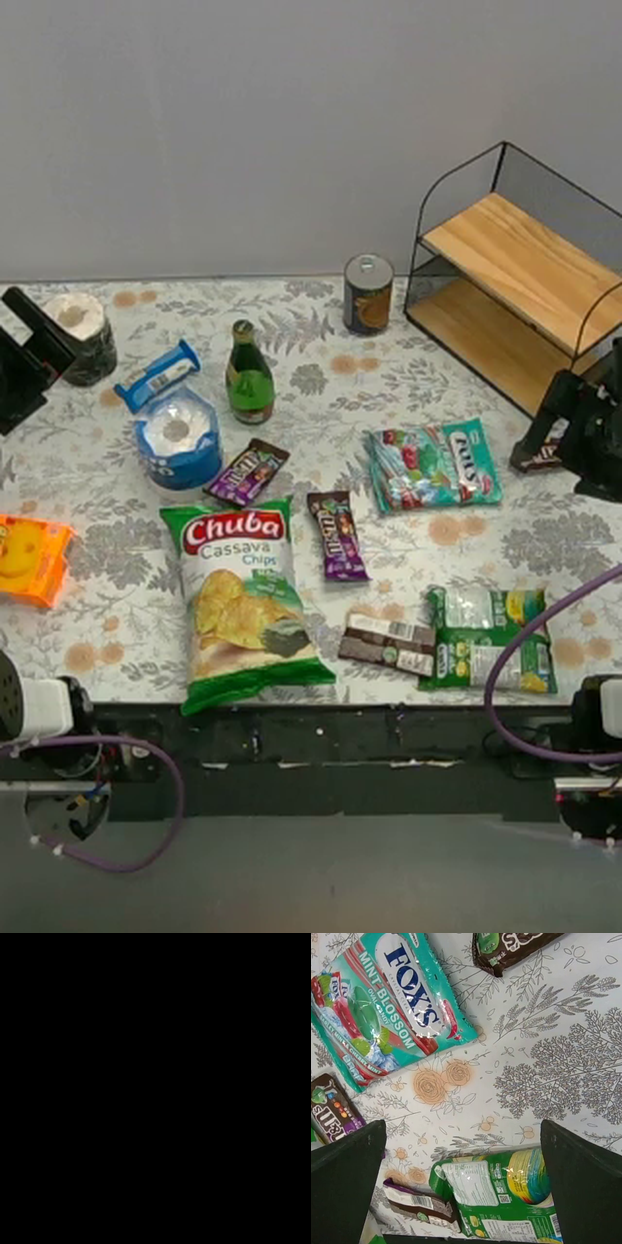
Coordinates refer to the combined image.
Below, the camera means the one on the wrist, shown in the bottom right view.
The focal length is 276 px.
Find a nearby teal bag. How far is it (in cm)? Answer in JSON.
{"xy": [384, 1003], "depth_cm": 26.3}
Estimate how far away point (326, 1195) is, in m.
0.086
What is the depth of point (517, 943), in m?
0.205
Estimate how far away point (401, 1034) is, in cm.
27.0
